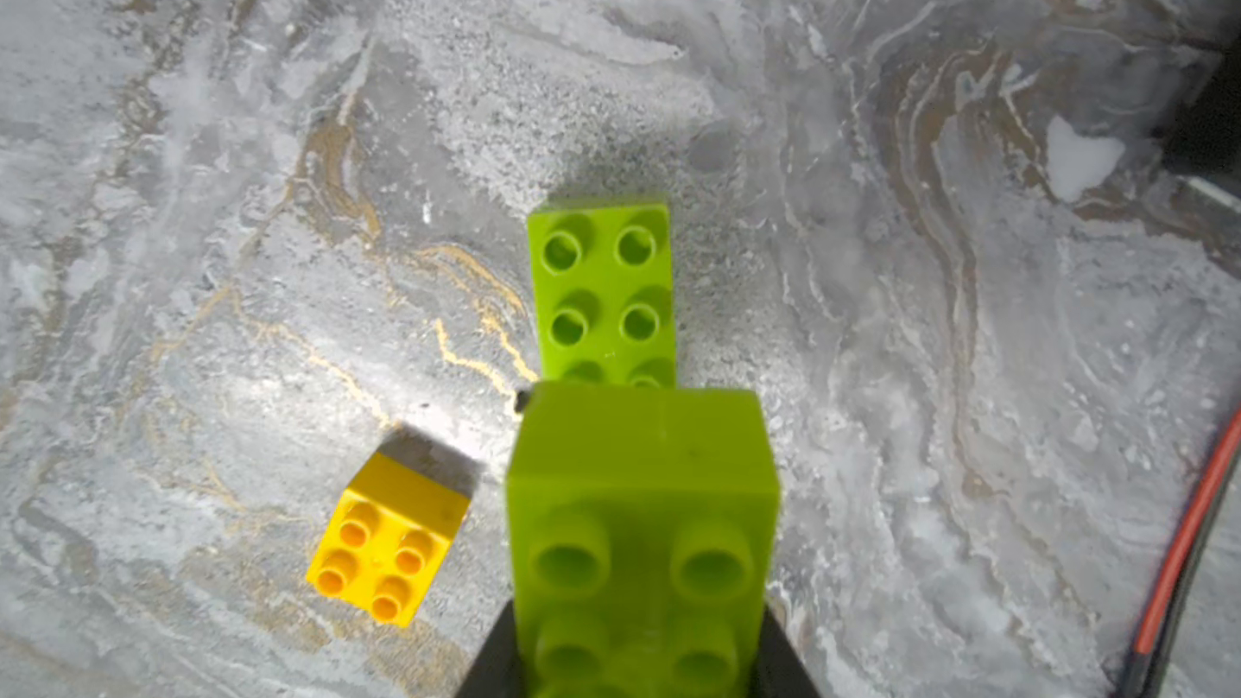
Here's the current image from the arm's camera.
Verify: width of the yellow square brick at pixel x=385, y=544 > 70 mm? True or false?
Answer:
False
Can you tell me which is farther away, the yellow square brick at pixel x=385, y=544 or the lime brick at pixel x=641, y=513?
Answer:
The yellow square brick
